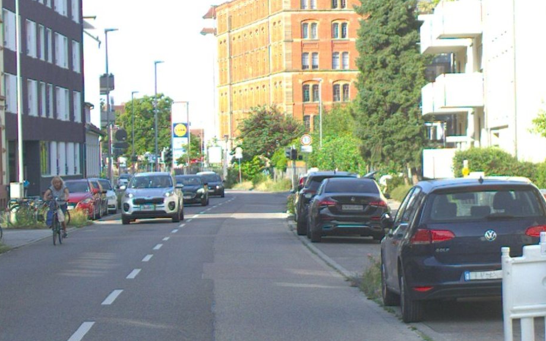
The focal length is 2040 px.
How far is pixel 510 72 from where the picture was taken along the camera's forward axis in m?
72.7

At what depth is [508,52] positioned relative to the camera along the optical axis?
73.1m

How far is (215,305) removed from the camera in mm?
23419

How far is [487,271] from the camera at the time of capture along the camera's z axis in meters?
20.3

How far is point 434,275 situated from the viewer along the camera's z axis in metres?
20.4

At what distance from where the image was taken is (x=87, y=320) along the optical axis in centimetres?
2117
